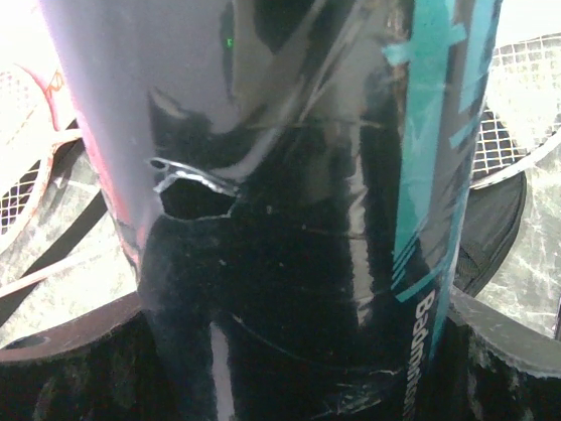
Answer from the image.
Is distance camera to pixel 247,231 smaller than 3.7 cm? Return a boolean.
false
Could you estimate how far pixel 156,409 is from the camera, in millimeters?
Somewhere near 97 mm.
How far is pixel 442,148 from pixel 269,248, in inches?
approx 1.1 in
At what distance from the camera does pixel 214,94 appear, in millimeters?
53 mm from the camera.
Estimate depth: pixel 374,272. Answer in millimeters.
66 mm from the camera.
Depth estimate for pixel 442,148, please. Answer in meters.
Close to 0.060 m.
